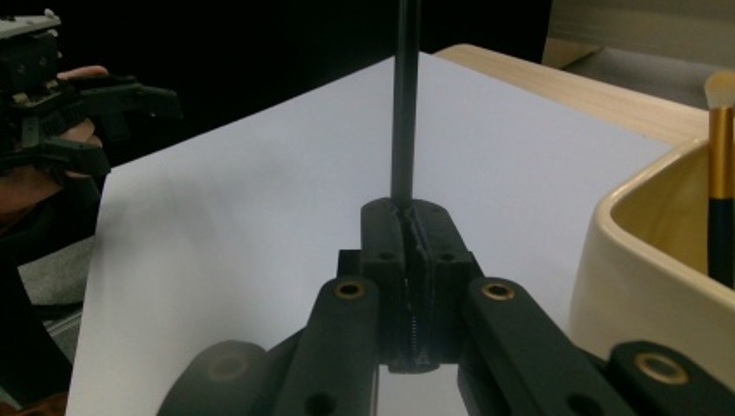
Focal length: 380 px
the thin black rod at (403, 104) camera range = 0.097m
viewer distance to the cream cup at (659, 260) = 0.116m
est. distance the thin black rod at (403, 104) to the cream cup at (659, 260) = 0.095m
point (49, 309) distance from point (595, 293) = 1.559m
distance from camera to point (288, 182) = 0.398m
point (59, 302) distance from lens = 1.346m
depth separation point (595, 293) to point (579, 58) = 1.675m
